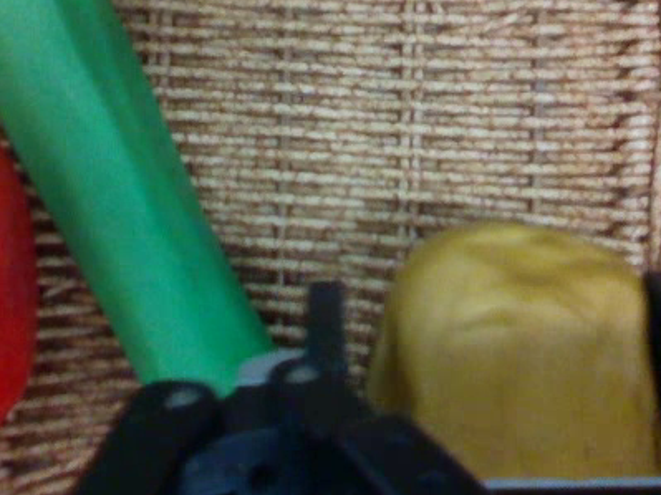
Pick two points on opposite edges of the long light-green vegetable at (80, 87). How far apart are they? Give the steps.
True span ≈ 3.1 cm
Endpoints: (6, 124), (137, 60)
Span in pixels = √((137 − 6)² + (124 − 60)²) = 146 px
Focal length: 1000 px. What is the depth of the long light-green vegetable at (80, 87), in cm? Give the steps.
Depth = focal length × true span ÷ span in pixels = 1000 × 3.1 ÷ 146 = 21.2 cm
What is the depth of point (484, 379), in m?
0.177
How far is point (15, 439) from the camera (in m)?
0.234
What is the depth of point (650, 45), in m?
0.223
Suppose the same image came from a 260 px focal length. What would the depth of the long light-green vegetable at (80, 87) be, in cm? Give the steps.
Depth = focal length × true span ÷ span in pixels = 260 × 3.1 ÷ 146 = 5.5 cm
